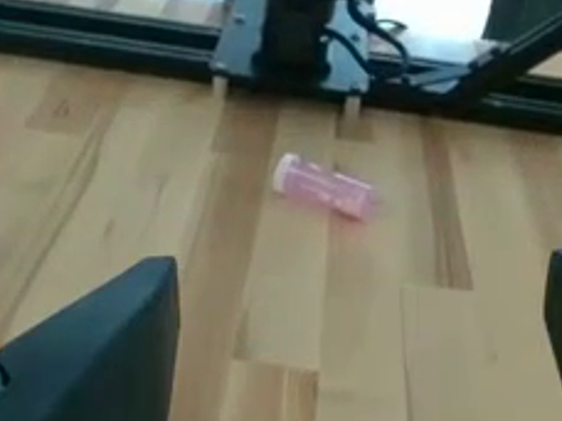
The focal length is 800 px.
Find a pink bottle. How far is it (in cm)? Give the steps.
Pixel: (311, 183)
Edges: (274, 170), (373, 208)
Span in the image = sqrt((373 - 274)^2 + (208 - 170)^2) = 106 px
True span ≈ 6.9 cm
Depth = focal length * true span / span in the image = 800 * 6.9 / 106 = 52.1 cm
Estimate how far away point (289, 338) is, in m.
0.42
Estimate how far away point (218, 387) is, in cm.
38.2
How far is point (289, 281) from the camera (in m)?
0.46
